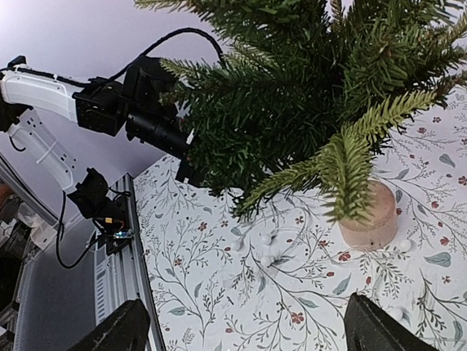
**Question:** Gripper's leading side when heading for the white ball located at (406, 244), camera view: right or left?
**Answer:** right

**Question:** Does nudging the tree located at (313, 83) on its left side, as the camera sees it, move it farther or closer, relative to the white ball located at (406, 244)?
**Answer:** closer

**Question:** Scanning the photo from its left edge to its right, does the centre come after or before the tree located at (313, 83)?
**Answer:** before

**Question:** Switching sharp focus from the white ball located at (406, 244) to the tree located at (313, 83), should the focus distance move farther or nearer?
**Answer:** nearer

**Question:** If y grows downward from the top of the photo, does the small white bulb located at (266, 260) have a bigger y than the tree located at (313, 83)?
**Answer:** yes

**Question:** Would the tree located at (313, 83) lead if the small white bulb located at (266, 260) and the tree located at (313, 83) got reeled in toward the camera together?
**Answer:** yes

